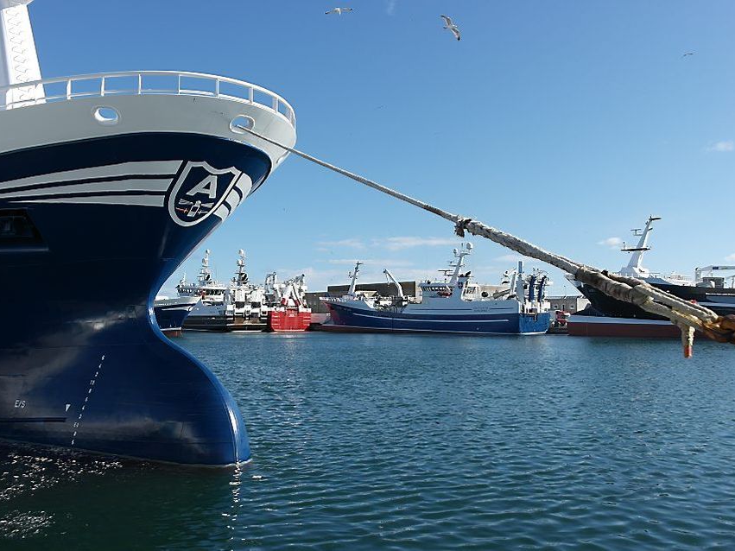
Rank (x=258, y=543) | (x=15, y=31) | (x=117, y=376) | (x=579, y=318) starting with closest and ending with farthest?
(x=258, y=543), (x=117, y=376), (x=15, y=31), (x=579, y=318)

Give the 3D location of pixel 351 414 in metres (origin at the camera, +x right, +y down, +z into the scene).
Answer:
(-0.55, 4.78, 18.94)

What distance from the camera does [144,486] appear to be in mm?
10431

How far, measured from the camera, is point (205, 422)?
11.4 meters

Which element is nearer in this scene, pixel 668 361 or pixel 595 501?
pixel 595 501

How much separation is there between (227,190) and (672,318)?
9.38m

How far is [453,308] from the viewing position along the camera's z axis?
260 ft

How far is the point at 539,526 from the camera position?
29.0 ft

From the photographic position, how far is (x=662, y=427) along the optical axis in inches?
657

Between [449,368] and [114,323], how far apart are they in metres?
25.9

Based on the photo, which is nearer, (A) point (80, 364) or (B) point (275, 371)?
(A) point (80, 364)

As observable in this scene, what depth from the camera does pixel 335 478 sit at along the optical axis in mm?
11449

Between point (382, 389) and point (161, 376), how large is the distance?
47.8 feet

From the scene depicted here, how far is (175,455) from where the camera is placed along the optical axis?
11.5m

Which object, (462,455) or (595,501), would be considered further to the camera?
(462,455)

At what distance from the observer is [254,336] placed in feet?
263

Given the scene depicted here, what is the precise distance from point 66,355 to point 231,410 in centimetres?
374

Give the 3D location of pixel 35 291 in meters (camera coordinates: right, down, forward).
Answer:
(-6.93, 0.33, 11.88)

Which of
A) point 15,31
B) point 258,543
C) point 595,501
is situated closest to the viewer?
point 258,543

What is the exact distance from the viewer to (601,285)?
5.86 meters

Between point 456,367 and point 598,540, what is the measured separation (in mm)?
27524

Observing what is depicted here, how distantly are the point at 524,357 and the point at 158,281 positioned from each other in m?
35.0

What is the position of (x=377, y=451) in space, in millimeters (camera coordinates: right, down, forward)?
(269, 4399, 13799)
